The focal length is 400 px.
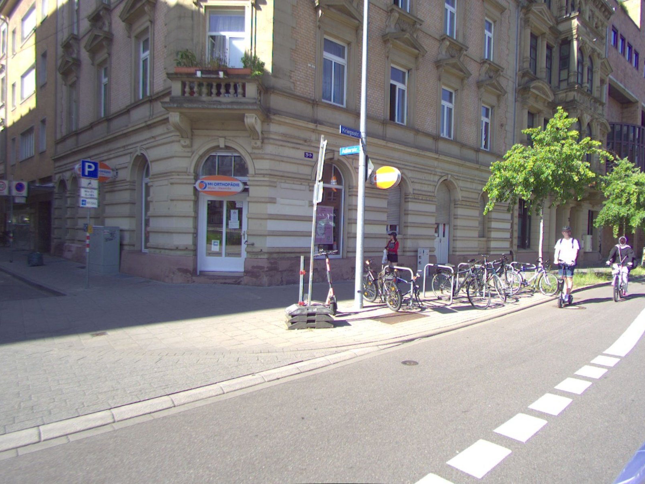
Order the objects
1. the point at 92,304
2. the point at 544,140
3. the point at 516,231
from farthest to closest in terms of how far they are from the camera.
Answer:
the point at 516,231 > the point at 544,140 > the point at 92,304

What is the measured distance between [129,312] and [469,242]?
44.8ft

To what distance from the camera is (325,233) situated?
13.1 meters

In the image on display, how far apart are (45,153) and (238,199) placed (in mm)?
14731

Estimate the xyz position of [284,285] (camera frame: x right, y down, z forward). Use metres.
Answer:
(-1.02, 1.14, 10.94)

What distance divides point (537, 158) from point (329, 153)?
7058 mm

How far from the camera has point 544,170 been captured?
13.6m

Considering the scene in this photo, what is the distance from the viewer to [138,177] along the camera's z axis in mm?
13525

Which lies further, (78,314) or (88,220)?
(88,220)

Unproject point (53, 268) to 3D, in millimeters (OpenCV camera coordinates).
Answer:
(-9628, 892, 14877)

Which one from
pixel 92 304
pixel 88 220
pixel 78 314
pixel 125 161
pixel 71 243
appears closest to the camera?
pixel 78 314

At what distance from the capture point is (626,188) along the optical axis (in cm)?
2007

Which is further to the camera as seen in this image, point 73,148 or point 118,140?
point 73,148

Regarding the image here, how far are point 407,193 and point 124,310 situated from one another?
1021cm

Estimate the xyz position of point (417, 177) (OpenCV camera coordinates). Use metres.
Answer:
(3.57, -2.32, 14.78)

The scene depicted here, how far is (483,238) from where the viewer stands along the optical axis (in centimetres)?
1799

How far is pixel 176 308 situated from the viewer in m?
7.97

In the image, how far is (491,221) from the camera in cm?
1827

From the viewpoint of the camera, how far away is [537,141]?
49.1 feet

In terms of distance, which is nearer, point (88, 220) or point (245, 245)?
point (245, 245)

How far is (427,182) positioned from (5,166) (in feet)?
88.9

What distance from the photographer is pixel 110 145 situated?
14468mm

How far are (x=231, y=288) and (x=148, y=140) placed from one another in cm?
545
